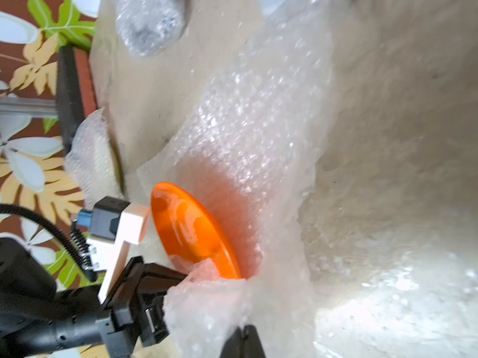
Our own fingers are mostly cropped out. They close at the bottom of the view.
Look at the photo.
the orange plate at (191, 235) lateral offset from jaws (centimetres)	left by 5
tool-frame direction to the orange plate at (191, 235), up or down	down
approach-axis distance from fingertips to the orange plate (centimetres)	16
